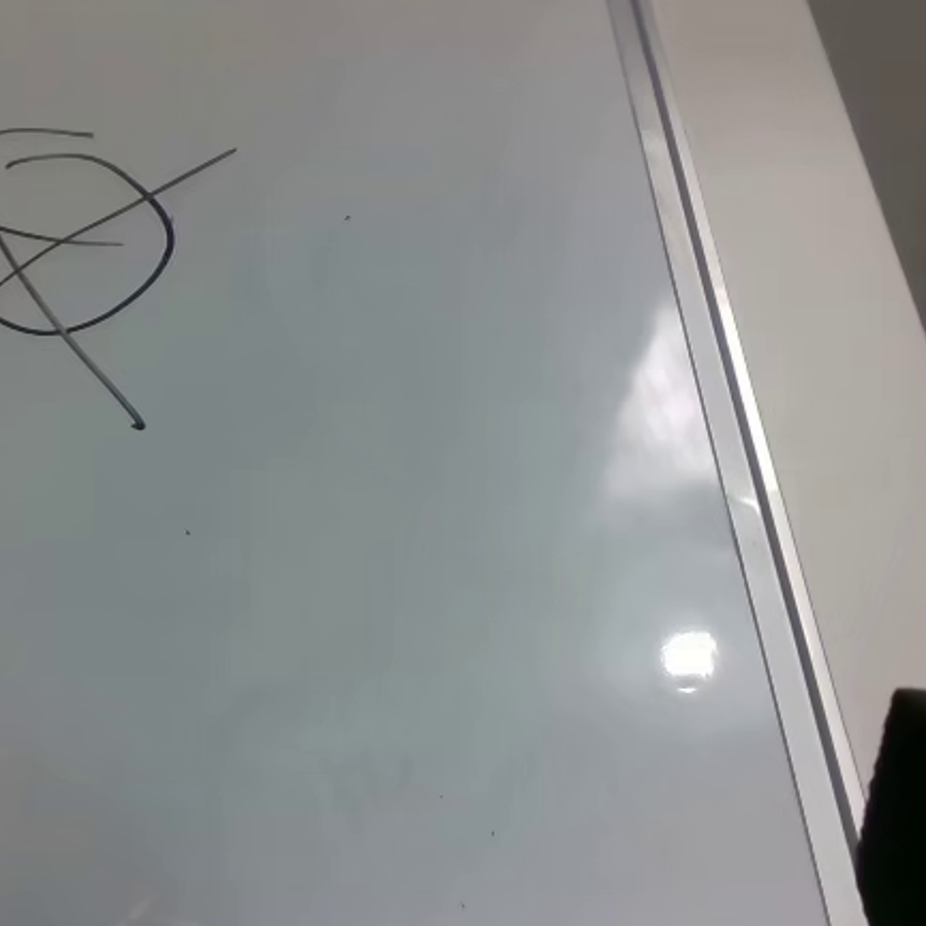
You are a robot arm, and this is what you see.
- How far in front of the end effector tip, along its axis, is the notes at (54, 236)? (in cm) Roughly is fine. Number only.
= 39
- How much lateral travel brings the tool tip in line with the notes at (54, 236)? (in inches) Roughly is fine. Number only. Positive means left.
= 4
